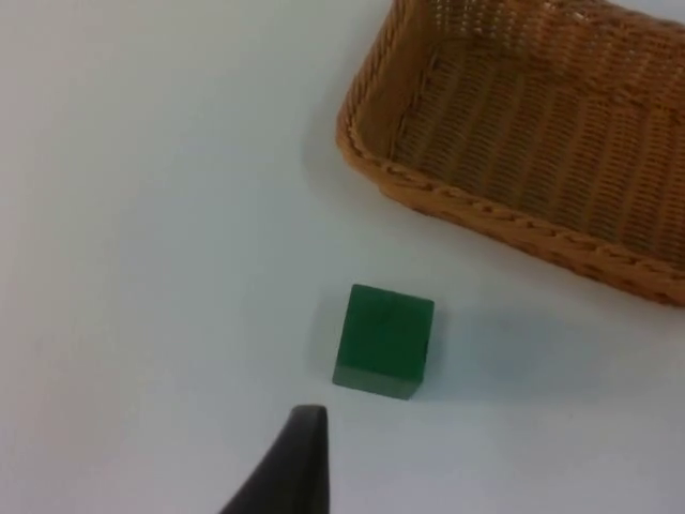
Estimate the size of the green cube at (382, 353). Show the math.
True size ≈ 6.0 cm
Endpoints: (375, 392), (395, 292)
Size in pixels = √((395 - 375)² + (392 - 292)²) = 102 px
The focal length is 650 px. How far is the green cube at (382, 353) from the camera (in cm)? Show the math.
Distance = focal length · true size / size in pixels = 650 · 6.0 / 102 = 38.2 cm
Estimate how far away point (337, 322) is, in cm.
41.2
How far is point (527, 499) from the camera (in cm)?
37.8
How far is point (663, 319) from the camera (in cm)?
42.9
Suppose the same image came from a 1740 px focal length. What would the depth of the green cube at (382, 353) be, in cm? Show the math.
Distance = focal length · true size / size in pixels = 1740 · 6.0 / 102 = 102.4 cm
